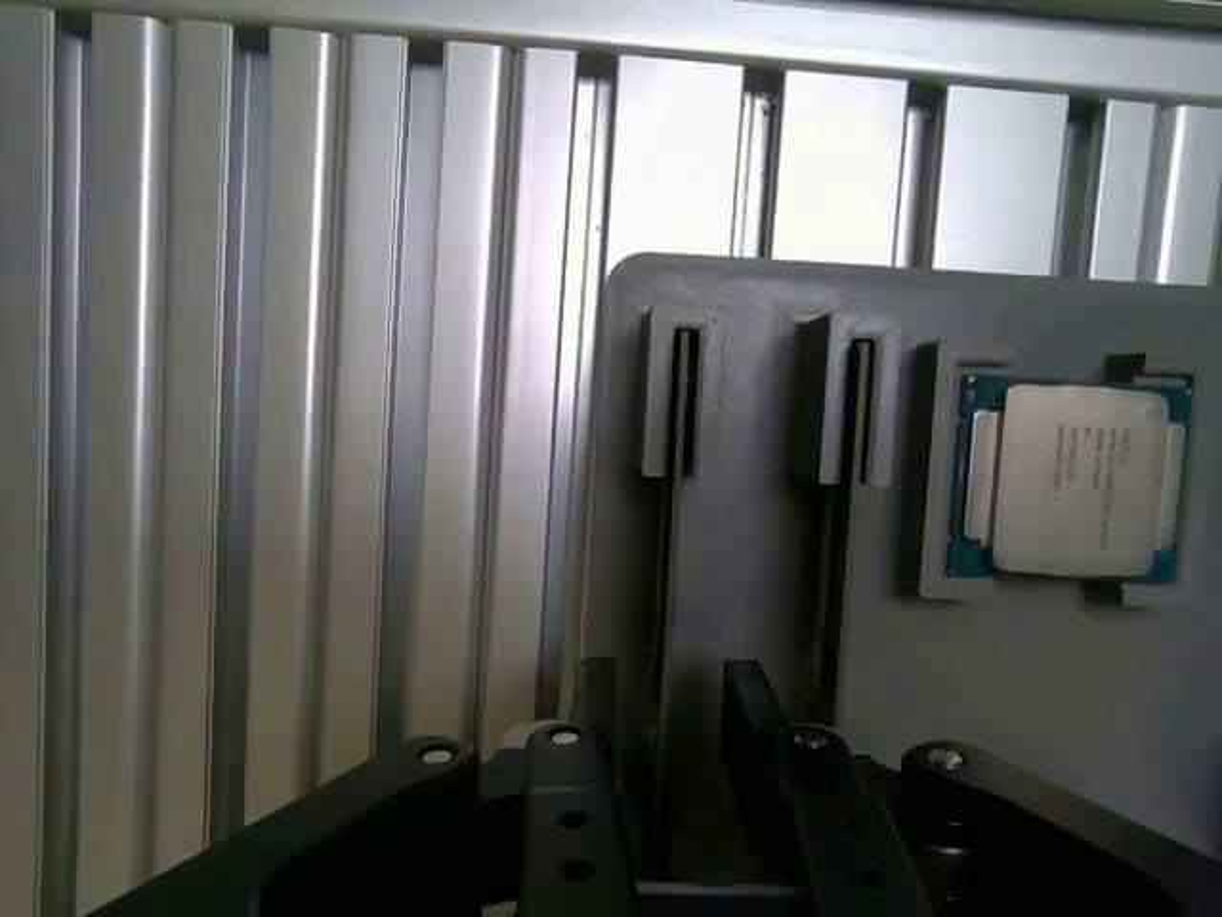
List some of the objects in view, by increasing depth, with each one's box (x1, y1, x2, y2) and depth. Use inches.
- silver computer processor chip: [993, 384, 1169, 577]; 6.5 in
- gray plastic fixture plate: [582, 256, 1222, 854]; 7.2 in

